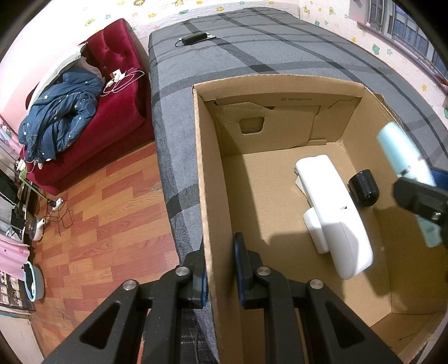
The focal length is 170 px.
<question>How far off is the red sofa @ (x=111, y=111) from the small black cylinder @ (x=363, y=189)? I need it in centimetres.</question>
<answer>Best guess: 111.1 cm.</answer>
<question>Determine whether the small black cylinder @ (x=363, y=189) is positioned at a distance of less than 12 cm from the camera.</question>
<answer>nope</answer>
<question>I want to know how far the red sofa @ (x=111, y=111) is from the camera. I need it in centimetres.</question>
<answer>It's roughly 76.9 cm from the lens.</answer>
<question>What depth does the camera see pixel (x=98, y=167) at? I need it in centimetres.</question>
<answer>Looks like 106.6 cm.</answer>
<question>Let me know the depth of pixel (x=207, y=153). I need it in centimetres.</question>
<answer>11.7 cm from the camera.</answer>
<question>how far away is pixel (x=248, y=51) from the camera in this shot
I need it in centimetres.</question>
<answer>Around 43.0 cm.</answer>
